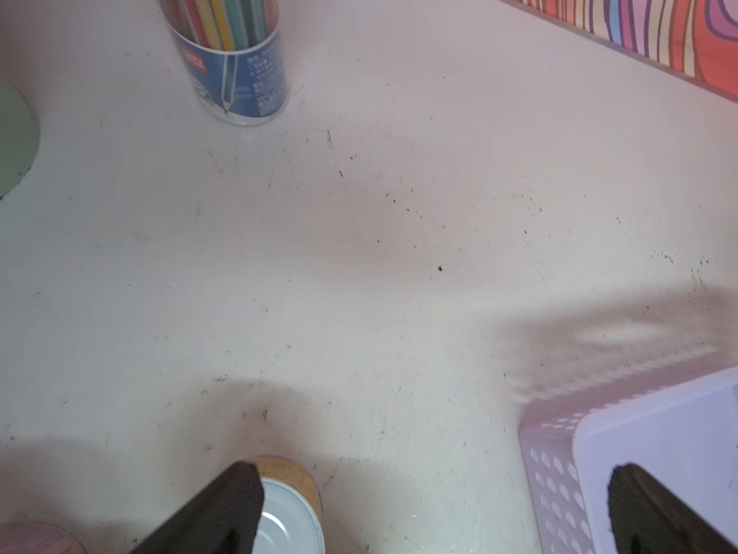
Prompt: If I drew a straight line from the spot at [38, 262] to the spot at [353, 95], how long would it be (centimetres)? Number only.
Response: 23.8

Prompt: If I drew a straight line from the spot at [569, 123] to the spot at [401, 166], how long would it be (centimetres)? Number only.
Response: 19.2

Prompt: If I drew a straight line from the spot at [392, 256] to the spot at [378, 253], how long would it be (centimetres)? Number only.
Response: 1.2

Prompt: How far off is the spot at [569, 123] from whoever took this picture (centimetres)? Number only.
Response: 35.0

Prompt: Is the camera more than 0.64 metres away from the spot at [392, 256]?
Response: no

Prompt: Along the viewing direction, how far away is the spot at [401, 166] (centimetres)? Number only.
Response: 31.1

